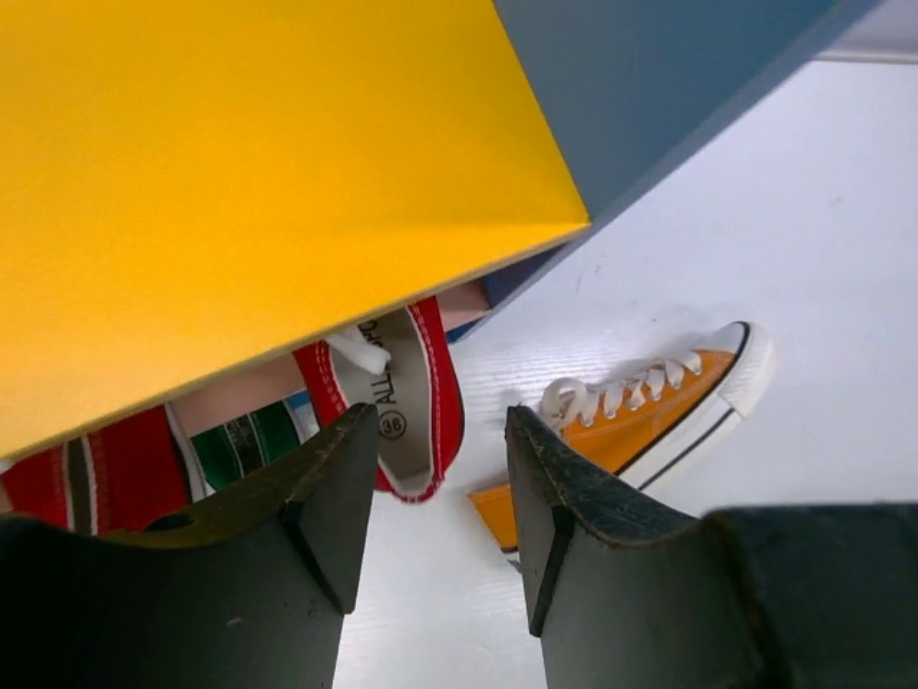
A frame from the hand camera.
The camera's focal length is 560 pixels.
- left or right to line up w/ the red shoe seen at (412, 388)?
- left
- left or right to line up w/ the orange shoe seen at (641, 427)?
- right
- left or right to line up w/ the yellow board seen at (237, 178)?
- left
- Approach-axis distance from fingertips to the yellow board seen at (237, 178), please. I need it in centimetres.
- 4.4 cm
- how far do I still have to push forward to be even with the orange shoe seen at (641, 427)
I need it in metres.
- 0.117 m
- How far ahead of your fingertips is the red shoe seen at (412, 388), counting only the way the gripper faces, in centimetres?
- 4.4 cm
